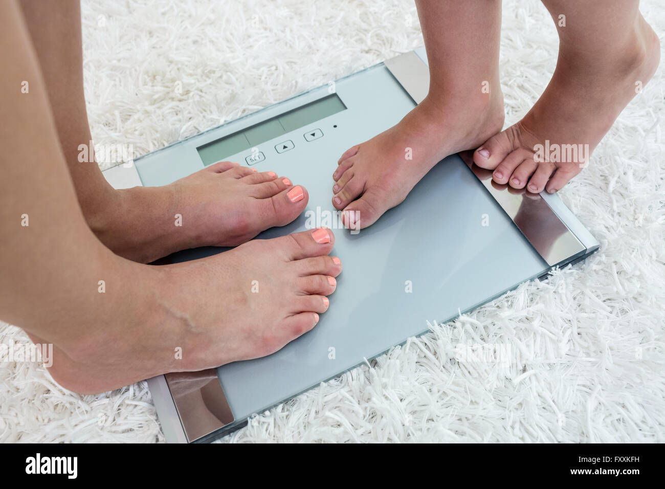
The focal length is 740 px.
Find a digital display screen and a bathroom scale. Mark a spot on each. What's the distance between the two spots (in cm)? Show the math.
Digital display screen: at (270, 129), depth ~ 67.7 cm
Bathroom scale: at (377, 261), depth ~ 58.4 cm
Offset in the image plane ~ 15.0 cm
Depth offset = 67.7 - 58.4 = 9.3 cm
Straight-line distance = sqrt(offset in the image plane**2 + depth offset**2) = sqrt(15.0**2 + 9.3**2) = 17.6 cm
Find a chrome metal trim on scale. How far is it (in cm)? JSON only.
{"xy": [504, 195], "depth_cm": 61.3}
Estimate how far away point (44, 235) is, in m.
0.424
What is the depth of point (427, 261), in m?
0.578
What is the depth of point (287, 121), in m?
0.678
